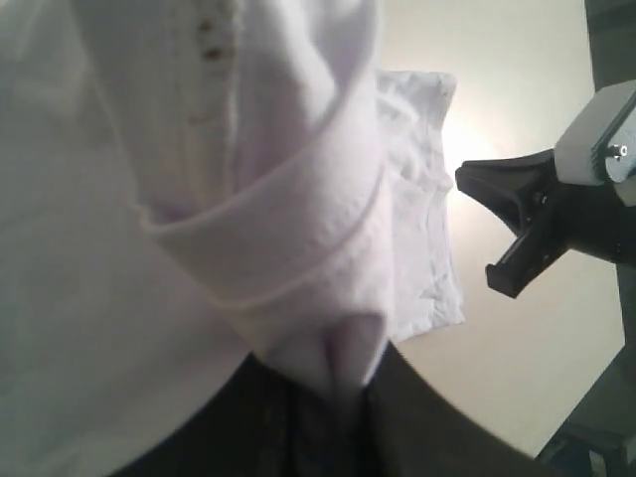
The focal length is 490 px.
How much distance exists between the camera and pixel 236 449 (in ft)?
0.212

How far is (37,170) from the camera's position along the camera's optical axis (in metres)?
0.244

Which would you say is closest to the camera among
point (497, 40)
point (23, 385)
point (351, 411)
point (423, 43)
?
point (351, 411)

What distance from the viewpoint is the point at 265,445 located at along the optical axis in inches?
2.58

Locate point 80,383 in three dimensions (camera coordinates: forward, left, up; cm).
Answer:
(25.5, 12.1, -8.6)

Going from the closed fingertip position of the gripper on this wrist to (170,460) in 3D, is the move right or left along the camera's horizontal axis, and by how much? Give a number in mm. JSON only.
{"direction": "left", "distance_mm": 20}

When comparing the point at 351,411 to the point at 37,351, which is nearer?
the point at 351,411

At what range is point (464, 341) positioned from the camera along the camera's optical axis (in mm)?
499

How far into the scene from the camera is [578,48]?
28.98 inches

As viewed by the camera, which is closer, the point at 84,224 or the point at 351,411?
the point at 351,411

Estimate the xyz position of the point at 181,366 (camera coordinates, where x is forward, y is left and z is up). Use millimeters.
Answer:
(286, 78, -87)

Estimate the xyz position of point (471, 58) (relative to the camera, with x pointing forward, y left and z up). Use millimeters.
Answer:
(531, -167, 171)

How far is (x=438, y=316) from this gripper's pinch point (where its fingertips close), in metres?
0.373

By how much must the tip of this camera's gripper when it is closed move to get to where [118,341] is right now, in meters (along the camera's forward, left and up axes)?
(0.148, 0.109, -0.036)

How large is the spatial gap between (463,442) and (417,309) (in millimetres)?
396

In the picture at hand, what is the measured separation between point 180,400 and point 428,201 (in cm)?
28.9

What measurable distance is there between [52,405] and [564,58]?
73.5 centimetres

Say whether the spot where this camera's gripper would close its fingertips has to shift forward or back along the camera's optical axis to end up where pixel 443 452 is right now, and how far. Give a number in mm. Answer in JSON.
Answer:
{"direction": "back", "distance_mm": 57}

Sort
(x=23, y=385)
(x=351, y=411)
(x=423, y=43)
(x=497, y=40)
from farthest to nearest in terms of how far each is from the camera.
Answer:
(x=497, y=40) → (x=423, y=43) → (x=23, y=385) → (x=351, y=411)

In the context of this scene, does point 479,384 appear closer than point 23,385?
No

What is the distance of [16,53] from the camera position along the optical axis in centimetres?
24.1

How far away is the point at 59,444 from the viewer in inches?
9.71

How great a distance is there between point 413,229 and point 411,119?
10.2 centimetres

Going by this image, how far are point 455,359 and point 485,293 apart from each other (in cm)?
8.5

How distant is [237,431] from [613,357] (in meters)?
0.882

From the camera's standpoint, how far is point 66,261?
9.86 inches

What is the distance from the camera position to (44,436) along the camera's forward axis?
24.2 centimetres
